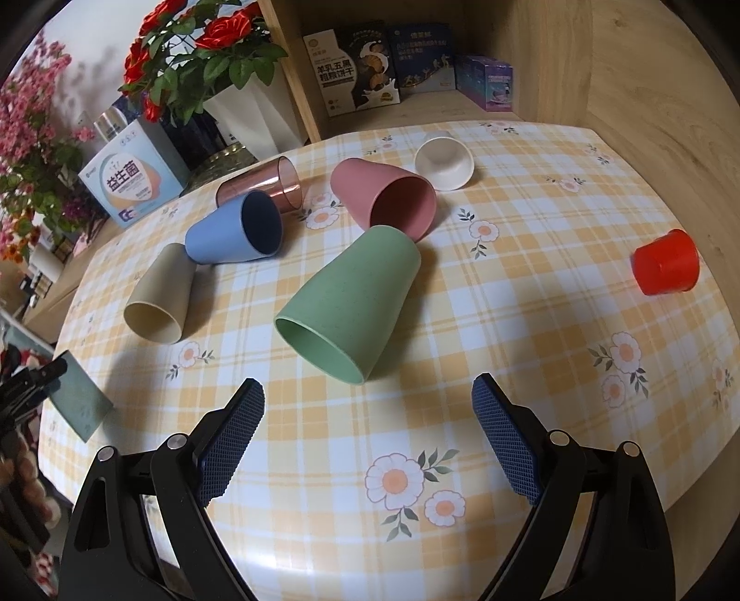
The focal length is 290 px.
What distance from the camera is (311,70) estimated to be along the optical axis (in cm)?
44.1

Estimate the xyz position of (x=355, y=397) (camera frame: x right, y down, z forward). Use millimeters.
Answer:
(-7, 66, 201)

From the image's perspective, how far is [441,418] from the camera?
0.181 metres

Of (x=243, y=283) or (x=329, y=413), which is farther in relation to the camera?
(x=243, y=283)

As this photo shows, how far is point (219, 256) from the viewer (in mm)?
280

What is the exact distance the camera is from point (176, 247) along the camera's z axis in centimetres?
27.9

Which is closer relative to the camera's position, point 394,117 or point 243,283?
point 243,283

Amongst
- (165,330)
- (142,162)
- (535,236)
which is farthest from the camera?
(142,162)

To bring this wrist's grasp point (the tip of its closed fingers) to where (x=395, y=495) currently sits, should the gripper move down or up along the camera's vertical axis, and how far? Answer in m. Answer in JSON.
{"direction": "down", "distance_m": 0.088}

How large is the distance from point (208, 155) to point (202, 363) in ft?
2.157

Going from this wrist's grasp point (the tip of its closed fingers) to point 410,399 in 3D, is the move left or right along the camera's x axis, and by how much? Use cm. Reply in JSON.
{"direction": "right", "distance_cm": 3.1}

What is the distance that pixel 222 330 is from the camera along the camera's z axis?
0.261 metres

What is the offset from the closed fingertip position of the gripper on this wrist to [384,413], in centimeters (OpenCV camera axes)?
(1.2, 3.9, 6.2)

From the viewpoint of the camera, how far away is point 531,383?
178 mm

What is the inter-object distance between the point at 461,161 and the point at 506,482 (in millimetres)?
311

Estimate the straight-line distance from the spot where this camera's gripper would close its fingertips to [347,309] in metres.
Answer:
0.052

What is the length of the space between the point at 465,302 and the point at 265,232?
0.214 m

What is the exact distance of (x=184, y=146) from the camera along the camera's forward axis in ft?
1.808

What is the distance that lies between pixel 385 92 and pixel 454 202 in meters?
0.449

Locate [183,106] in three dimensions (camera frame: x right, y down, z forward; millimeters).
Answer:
(-305, -337, 317)

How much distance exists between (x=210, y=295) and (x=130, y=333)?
6.29 inches

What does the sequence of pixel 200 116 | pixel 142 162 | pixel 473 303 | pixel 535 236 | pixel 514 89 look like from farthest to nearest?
pixel 200 116, pixel 142 162, pixel 514 89, pixel 535 236, pixel 473 303

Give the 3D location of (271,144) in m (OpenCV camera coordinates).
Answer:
(-0.172, -0.300, 0.447)

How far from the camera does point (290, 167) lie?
1.046 feet

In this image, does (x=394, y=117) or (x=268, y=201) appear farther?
(x=394, y=117)

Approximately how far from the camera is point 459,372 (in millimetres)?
195

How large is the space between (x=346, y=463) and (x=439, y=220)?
240 millimetres
